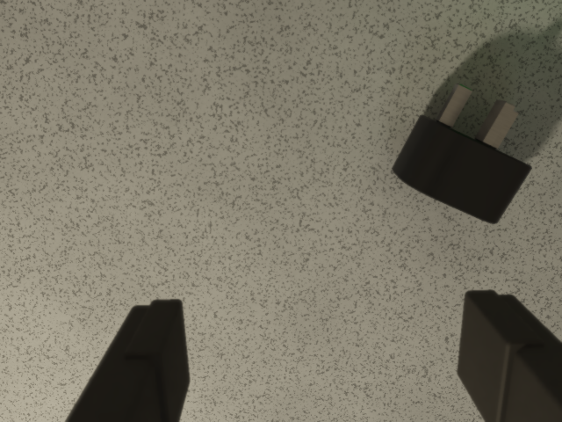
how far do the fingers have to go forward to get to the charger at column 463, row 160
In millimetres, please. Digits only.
66
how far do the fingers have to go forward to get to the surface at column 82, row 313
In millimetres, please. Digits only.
107
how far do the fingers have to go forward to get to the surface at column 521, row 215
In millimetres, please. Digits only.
102
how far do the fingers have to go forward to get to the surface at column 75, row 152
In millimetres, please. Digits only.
104
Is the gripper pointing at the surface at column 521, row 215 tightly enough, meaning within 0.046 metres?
no
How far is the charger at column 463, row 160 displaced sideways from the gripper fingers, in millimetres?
right by 57
